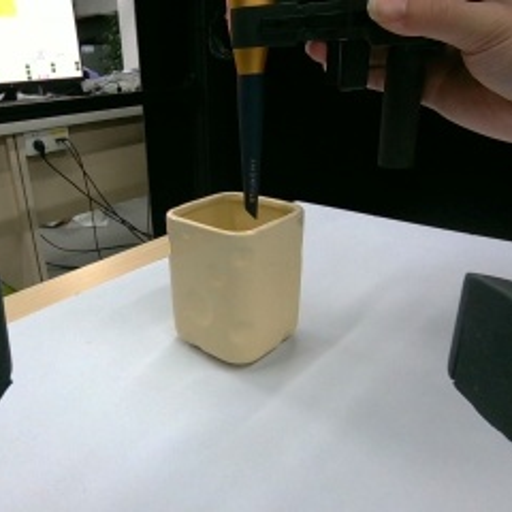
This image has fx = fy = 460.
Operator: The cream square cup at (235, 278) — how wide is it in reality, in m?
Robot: Roughly 0.095 m.
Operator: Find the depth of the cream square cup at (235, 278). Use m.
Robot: Roughly 0.307 m from the viewpoint.
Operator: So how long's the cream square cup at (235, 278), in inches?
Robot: close to 5.4 in
